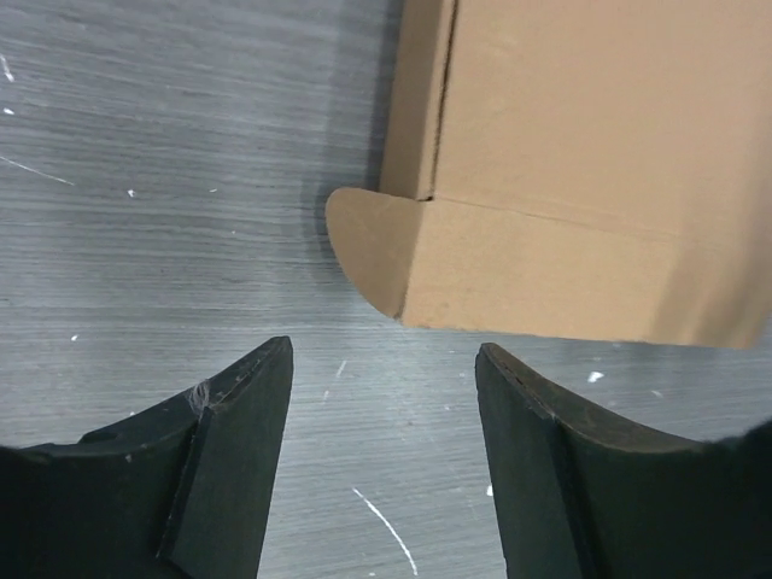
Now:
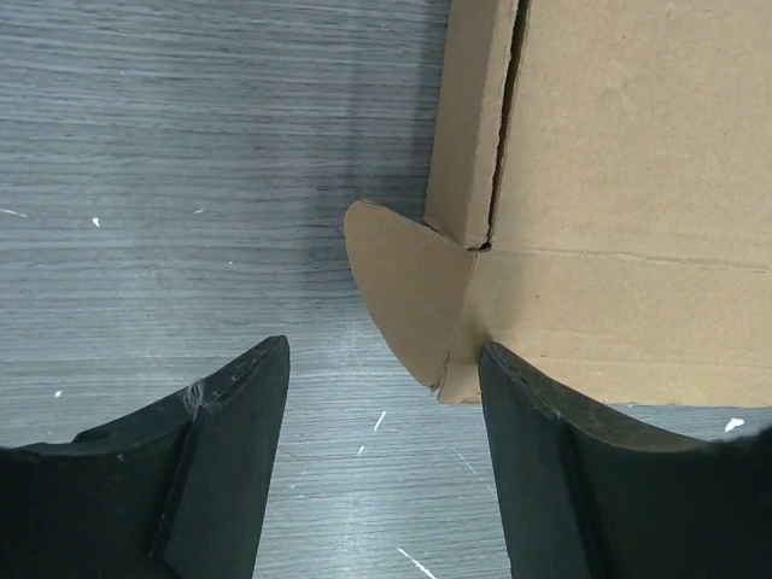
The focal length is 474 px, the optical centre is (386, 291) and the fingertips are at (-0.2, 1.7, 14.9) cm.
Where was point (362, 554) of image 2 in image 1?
[323, 495]
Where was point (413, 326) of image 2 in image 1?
[379, 267]
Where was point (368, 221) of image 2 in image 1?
[345, 200]
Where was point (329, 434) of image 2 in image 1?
[300, 380]
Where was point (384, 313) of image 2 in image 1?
[355, 267]
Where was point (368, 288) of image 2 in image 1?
[341, 250]
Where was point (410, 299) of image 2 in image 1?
[377, 248]
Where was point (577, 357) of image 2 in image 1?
[492, 292]
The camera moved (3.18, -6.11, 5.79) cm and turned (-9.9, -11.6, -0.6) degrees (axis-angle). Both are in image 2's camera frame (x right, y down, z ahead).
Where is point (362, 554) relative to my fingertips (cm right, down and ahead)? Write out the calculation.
Match in image 1: (323, 495)
Lens distortion: small
With the camera's turn undone = (323, 495) rotated by (9.9, 11.6, 0.6) degrees = (419, 403)
Disparity in y = 403 - 554 = -151 px
Pixels from centre = 403 - 291 = 112 px
Depth = (focal length × move down - pixels from centre × move ahead) / disparity = (474 × (-6.11) - 112 × 5.79) / (-151) = (-2896.14 - 648.48) / (-151) = -3544.62 / (-151) = 23.5 cm
Right of the camera ≈ -1.2 cm
Down from the camera ≈ 13.2 cm
Offset = (right, down, depth) - fingertips = (-1.2, 13.2, 23.5) - (-0.2, 1.7, 14.9) = (-1.0, 11.5, 8.6) cm
Is that point where the fingertips would close? no
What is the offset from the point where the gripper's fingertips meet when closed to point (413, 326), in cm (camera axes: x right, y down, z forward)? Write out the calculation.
Match in image 1: (379, 267)
Lens distortion: small
With the camera's turn undone = (379, 267) rotated by (9.9, 11.6, 0.6) degrees = (478, 182)
Disparity in y = 182 - 326 = -144 px
Pixels from centre = 182 - 291 = -109 px
Depth = (focal length × move down - pixels from centre × move ahead) / disparity = (474 × (-6.11) - (-109) × 5.79) / (-144) = (-2896.14 - (-631.11)) / (-144) = -2265.03 / (-144) = 15.7 cm
Right of the camera = (x - centre x) × depth / focal length = (413 - 386) × 15.7 / 474 = 0.9 cm
Down from the camera = (y - centre y) × depth / focal length = (326 - 291) × 15.7 / 474 = 1.2 cm
Offset = (right, down, depth) - fingertips = (0.9, 1.2, 15.7) - (-0.2, 1.7, 14.9) = (1.1, -0.5, 0.8) cm
Is that point where the fingertips would close? maybe
